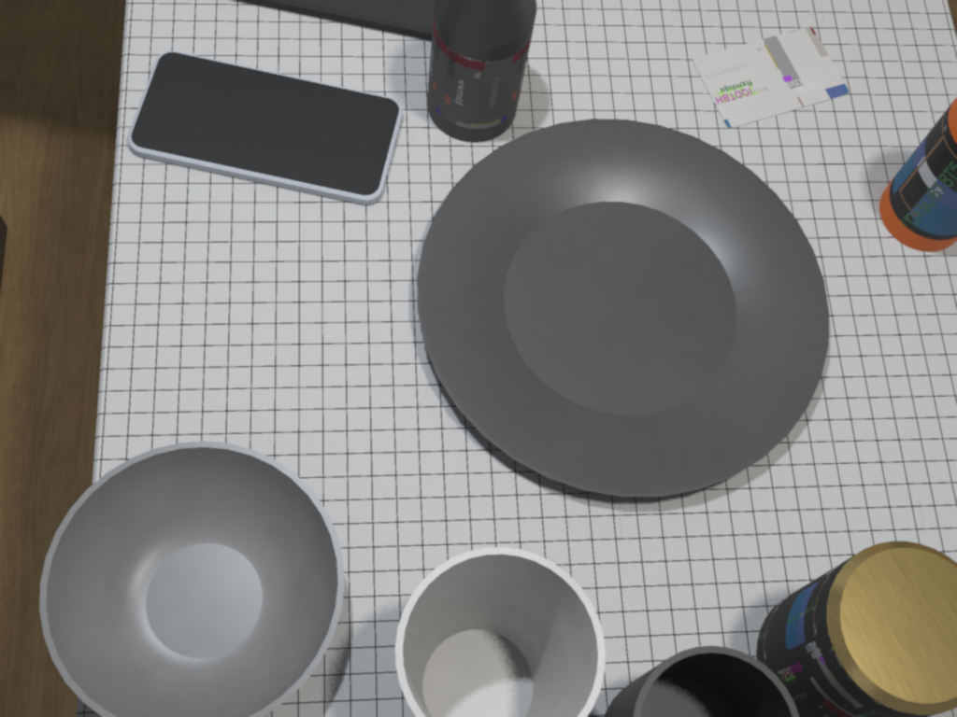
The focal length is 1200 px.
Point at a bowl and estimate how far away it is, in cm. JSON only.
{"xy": [192, 585], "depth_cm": 59.6}
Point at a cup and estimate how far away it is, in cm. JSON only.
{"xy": [500, 639], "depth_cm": 59.9}
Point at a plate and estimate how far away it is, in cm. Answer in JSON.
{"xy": [622, 307], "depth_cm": 67.6}
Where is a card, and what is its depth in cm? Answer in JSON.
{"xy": [770, 77], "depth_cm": 75.0}
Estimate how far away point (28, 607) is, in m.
1.28
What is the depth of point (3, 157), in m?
1.49
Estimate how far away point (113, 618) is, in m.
0.58
